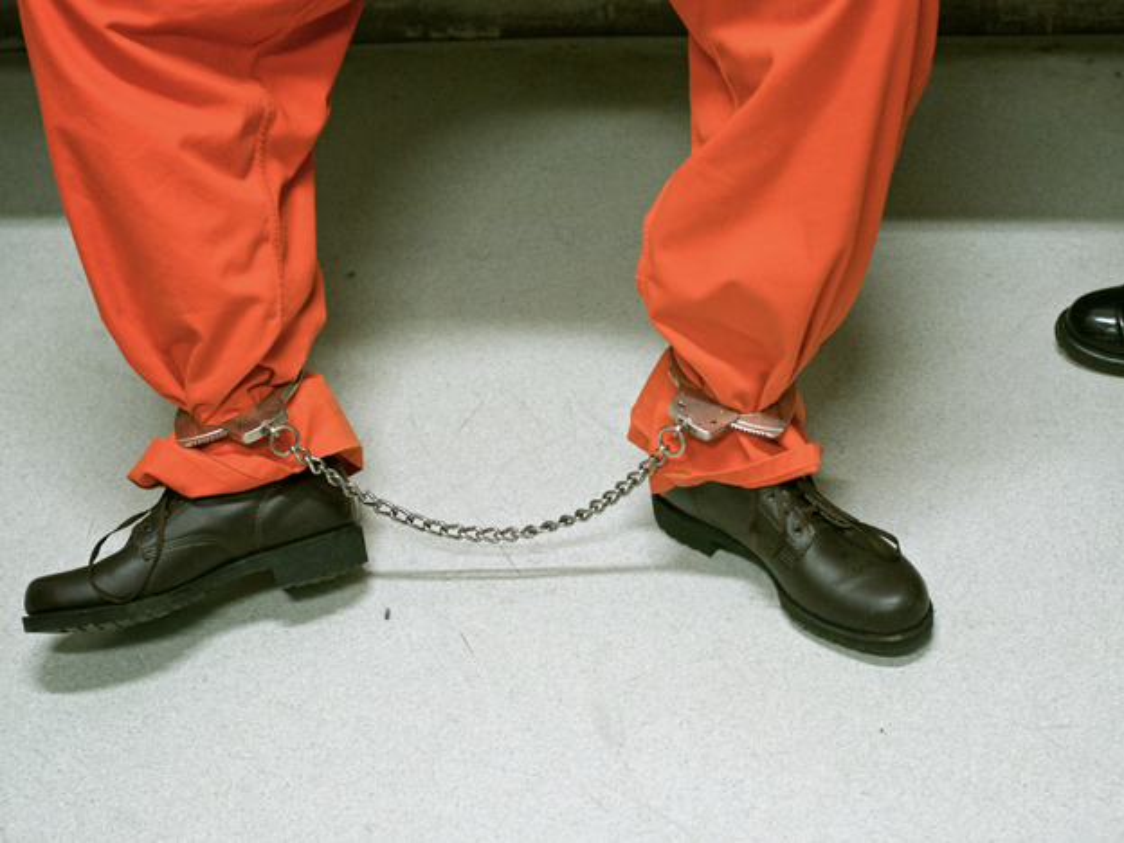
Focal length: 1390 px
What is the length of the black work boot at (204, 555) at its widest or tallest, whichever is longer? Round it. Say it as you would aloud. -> twenty-eight centimetres
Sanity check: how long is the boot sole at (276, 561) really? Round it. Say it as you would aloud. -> twenty-nine centimetres
